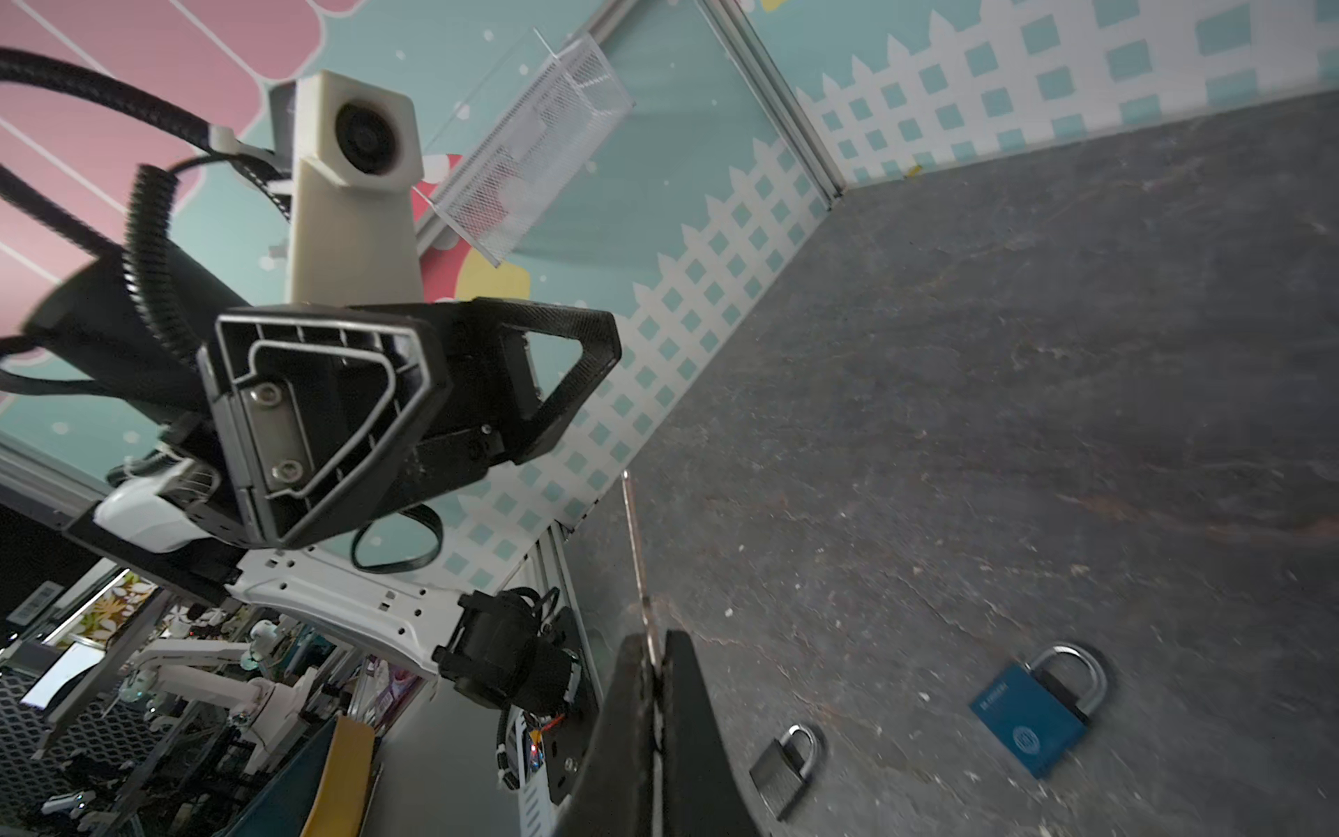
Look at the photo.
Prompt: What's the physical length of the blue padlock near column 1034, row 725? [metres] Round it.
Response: 0.06m.

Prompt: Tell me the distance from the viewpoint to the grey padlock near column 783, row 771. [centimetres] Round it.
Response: 31cm.

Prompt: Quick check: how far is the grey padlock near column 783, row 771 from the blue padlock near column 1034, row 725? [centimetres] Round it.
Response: 15cm.

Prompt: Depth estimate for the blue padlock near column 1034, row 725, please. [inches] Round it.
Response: 9in.

